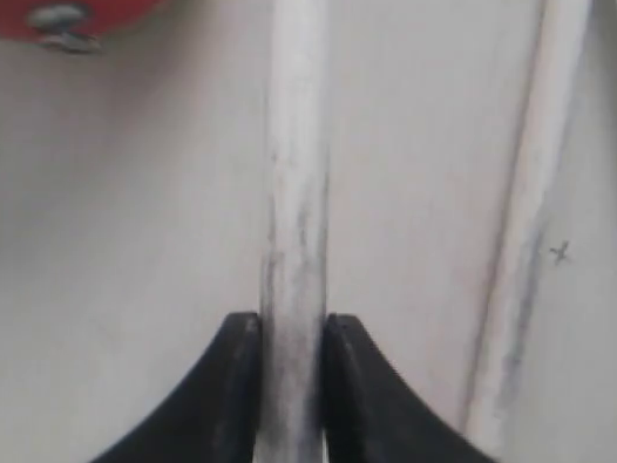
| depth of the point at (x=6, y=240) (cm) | 23.0 |
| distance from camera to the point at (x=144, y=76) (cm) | 22.3 |
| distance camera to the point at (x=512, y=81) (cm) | 21.2 |
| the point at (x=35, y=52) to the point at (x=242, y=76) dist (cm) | 8.4 |
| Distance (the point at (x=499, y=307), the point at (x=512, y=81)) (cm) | 8.3 |
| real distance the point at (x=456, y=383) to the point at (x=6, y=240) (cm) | 18.3 |
